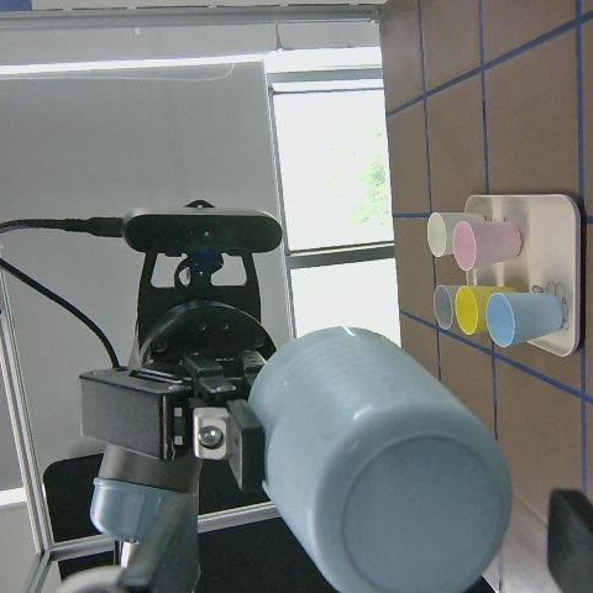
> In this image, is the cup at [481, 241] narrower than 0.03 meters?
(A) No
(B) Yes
A
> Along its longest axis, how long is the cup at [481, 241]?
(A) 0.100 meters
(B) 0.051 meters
A
